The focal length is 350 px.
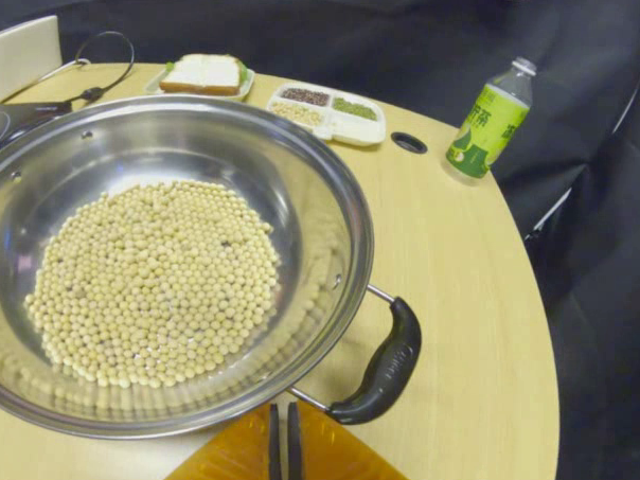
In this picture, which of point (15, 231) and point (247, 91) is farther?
point (247, 91)

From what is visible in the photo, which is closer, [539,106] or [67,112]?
[67,112]

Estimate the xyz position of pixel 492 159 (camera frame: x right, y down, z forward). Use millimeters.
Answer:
(228, -124, 400)

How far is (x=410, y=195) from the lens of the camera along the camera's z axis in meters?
0.379

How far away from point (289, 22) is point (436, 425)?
2.460 ft

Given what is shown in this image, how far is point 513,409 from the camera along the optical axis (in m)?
0.215

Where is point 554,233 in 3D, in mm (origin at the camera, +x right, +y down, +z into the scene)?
(651, -40, 785)

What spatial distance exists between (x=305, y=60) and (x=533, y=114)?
1.701ft

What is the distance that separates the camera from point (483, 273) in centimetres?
31.7

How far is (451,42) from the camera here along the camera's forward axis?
0.560m

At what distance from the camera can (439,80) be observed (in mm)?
634

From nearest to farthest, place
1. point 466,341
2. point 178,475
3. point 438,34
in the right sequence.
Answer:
point 178,475 → point 466,341 → point 438,34

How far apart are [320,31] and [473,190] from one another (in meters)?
0.467

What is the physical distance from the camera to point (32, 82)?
408 mm

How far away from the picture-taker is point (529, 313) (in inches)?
11.70

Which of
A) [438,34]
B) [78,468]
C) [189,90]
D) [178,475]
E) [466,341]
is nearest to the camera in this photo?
[178,475]

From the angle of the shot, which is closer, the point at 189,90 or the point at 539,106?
the point at 189,90

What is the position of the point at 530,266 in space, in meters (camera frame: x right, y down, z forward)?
(0.252, 0.028, 0.351)

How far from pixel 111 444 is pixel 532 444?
0.312m

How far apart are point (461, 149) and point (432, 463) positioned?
0.399m

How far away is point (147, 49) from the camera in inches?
22.55

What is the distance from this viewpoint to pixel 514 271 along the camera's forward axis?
33.5 cm

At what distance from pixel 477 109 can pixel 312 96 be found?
0.248 meters
